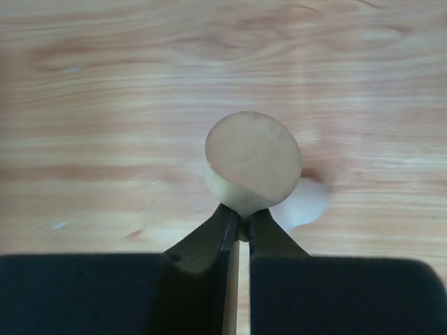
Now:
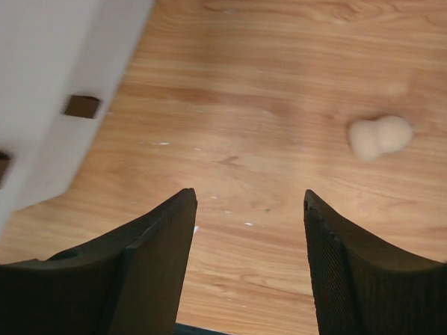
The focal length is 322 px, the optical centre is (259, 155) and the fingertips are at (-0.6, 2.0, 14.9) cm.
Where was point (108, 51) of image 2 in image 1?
out of view
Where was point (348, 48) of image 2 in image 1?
[234, 96]
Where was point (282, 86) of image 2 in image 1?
[168, 151]
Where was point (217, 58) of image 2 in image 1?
[81, 128]
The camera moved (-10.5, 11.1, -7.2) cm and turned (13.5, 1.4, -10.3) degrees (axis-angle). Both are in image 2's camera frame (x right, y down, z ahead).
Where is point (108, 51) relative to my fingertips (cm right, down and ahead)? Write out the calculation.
Same point in image 1: out of view, so can't triangulate
Depth by eye ≈ 29.2 cm
Right of the camera = (x − centre x) × depth ÷ focal length = (108 − 259) × 29.2 ÷ 322 = -13.7 cm
Down from the camera = (y − centre y) × depth ÷ focal length = (51 − 155) × 29.2 ÷ 322 = -9.4 cm
From the fingertips = (right, down, depth) − fingertips = (-13.7, -9.4, 29.2) − (-0.6, 2.0, 14.9) = (-13.1, -11.4, 14.3) cm
Would the fingertips close on that exact spot? no
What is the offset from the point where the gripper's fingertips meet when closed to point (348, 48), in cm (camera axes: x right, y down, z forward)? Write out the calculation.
Same point in image 1: (234, 96)
Lens distortion: small
With the camera's turn undone = (234, 96) rotated by (-13.5, -1.4, 10.3) degrees = (231, 168)
Shift in y = 168 − 48 = 120 px
Pixels from centre = 168 − 155 = 13 px
Depth = (focal length × move down − pixels from centre × move ahead) ÷ shift = (322 × 11.1 − 13 × (-7.2)) ÷ 120 = (3574.2 − (-93.6)) ÷ 120 = 3667.8 ÷ 120 = 30.6 cm
Right of the camera = (x − centre x) × depth ÷ focal length = (348 − 259) × 30.6 ÷ 322 = 8.5 cm
Down from the camera = (y − centre y) × depth ÷ focal length = (48 − 155) × 30.6 ÷ 322 = -10.2 cm
From the fingertips = (right, down, depth) − fingertips = (8.5, -10.2, 30.6) − (-0.6, 2.0, 14.9) = (9.1, -12.2, 15.7) cm
Would the fingertips close on that exact spot? no
